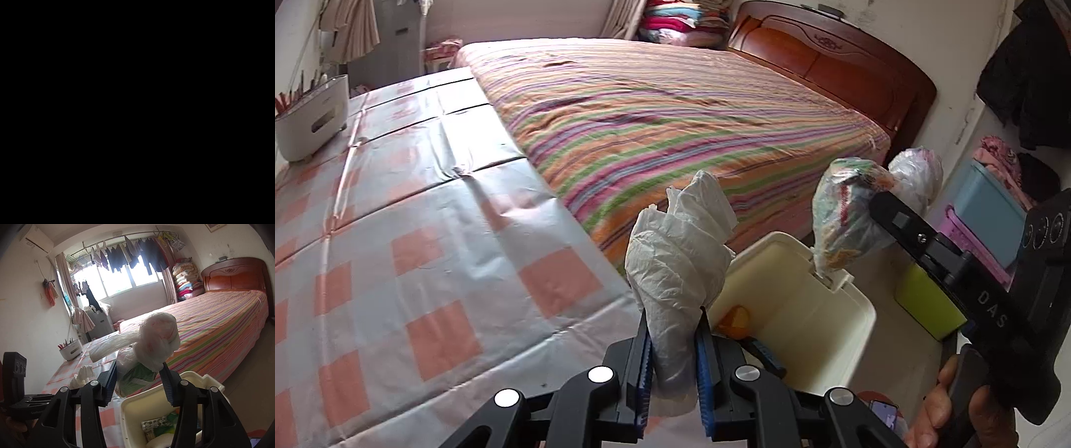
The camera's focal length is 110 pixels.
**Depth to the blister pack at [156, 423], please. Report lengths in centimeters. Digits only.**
24.4

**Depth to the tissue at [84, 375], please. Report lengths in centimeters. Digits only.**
18.2

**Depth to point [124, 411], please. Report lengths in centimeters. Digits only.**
22.2

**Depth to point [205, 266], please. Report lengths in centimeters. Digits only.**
164.0

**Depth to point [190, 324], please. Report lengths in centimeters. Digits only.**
57.7

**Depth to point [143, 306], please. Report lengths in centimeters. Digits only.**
282.4

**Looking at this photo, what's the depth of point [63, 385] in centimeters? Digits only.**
40.6

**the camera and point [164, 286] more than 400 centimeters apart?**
No.

